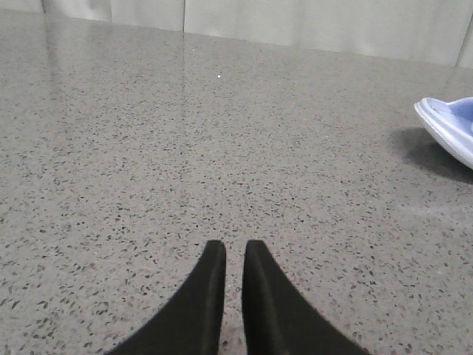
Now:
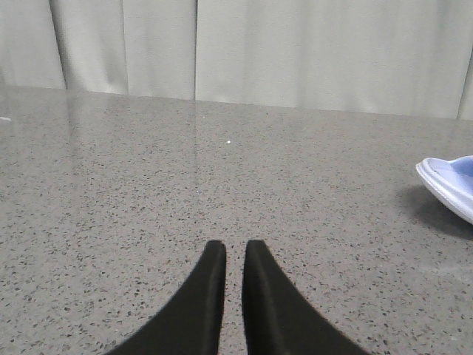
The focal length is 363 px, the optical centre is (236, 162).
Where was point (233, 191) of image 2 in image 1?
[222, 125]
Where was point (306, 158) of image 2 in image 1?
[299, 96]
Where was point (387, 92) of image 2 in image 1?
[387, 33]
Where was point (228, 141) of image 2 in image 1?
[218, 76]
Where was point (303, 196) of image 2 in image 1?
[294, 133]
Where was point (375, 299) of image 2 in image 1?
[363, 233]
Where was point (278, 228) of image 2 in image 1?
[268, 163]
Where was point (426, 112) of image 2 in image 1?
[424, 57]
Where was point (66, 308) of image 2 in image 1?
[42, 230]
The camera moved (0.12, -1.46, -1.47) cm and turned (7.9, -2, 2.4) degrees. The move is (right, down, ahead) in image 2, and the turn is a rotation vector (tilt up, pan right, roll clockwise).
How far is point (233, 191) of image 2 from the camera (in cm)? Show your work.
Same point in image 1: (222, 125)
Lens distortion: small
With the camera's turn undone = (222, 125) rotated by (-7.9, 2, -2.4) degrees = (234, 176)
Shift in y = 176 - 191 = -15 px
Pixels from centre = 176 - 162 = 14 px
Depth = (focal length × move down - pixels from centre × move ahead) / shift = (363 × (-1.46) - 14 × (-1.47)) / (-15) = (-529.98 - (-20.58)) / (-15) = -509.4 / (-15) = 34.0 cm
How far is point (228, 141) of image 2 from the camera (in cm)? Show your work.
Same point in image 1: (218, 76)
Lens distortion: small
With the camera's turn undone = (218, 76) rotated by (-7.9, 2, -2.4) degrees = (228, 128)
Shift in y = 128 - 141 = -13 px
Pixels from centre = 128 - 162 = -34 px
Depth = (focal length × move down - pixels from centre × move ahead) / shift = (363 × (-1.46) - (-34) × (-1.47)) / (-13) = (-529.98 - 49.98) / (-13) = -579.96 / (-13) = 44.6 cm
